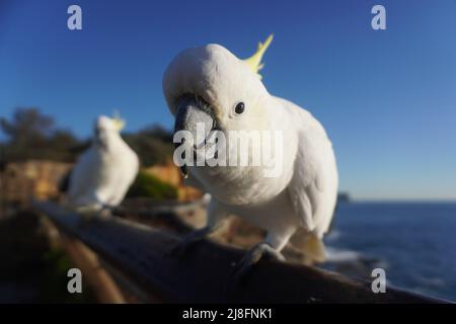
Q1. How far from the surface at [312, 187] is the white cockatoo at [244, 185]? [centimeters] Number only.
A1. 13.1

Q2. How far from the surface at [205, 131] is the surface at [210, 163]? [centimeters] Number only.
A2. 4.1

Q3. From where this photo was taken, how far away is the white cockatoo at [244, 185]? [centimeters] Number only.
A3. 58.0

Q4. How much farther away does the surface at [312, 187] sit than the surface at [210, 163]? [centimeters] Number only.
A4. 13.1

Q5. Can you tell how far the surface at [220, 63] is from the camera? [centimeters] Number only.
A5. 51.0

